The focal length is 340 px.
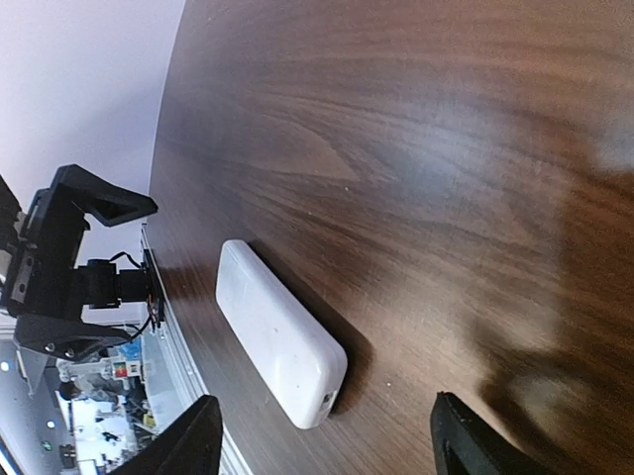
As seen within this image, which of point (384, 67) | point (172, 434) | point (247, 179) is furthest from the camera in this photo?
point (247, 179)

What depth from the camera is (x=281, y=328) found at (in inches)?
6.35

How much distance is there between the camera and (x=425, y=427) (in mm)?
113

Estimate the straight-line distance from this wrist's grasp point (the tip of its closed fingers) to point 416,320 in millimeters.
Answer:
50

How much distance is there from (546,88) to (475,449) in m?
0.102

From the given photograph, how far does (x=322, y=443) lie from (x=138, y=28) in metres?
0.751

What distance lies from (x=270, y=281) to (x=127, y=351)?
95.3cm

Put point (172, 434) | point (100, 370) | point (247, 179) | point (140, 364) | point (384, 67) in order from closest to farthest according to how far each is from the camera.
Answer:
point (172, 434) < point (384, 67) < point (247, 179) < point (140, 364) < point (100, 370)

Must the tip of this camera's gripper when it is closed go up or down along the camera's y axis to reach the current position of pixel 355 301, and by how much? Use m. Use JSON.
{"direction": "up", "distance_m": 0.025}

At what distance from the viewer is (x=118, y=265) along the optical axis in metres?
0.726

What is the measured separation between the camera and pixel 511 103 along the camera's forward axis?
0.089 meters

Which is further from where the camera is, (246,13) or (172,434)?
(246,13)

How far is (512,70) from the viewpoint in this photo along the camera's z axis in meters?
0.087

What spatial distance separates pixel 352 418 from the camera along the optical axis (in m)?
0.147

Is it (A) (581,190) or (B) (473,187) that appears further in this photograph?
(B) (473,187)

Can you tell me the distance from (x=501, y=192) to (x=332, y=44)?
0.122 metres

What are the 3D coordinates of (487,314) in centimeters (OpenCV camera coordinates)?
(5.3, 2.5, 9.7)

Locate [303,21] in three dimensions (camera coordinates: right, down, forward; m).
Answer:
(-0.011, -0.135, 0.182)

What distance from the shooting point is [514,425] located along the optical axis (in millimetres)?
85

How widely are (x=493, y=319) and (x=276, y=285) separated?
4.70 inches

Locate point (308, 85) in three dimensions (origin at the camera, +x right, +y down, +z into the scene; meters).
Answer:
(-0.007, -0.084, 0.177)

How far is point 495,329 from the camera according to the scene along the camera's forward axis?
0.311 ft

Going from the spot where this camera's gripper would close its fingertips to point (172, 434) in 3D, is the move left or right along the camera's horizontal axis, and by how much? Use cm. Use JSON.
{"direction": "left", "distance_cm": 3.8}

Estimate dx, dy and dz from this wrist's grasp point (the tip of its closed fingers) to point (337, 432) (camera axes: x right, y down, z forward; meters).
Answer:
(0.007, 0.049, 0.064)

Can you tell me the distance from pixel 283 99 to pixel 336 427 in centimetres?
19.3

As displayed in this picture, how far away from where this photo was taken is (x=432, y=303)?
11.5 cm

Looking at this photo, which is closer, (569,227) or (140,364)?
(569,227)
